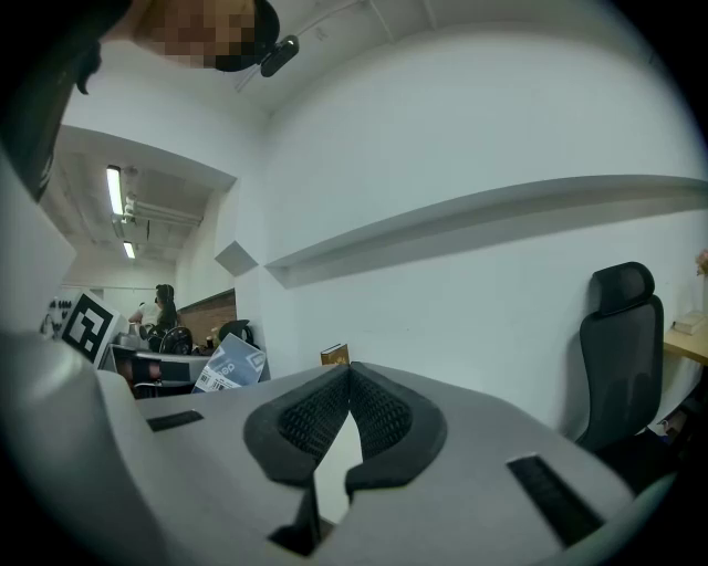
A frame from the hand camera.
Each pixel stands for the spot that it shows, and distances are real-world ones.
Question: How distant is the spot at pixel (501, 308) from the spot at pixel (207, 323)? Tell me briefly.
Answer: They're about 314.8 cm apart.

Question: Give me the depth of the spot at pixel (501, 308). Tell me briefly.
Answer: 49.5 cm, roughly.

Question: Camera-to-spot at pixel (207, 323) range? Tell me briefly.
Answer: I'd say 197.5 cm.

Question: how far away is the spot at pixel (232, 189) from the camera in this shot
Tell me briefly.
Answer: The camera is 93.3 cm from the spot at pixel (232, 189).

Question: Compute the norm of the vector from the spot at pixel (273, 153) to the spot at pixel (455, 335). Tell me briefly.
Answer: My estimate is 160.7 cm.

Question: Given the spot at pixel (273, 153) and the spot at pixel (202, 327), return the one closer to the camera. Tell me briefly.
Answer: The spot at pixel (273, 153), I think.

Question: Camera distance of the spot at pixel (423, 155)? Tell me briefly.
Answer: That's 50.6 cm.

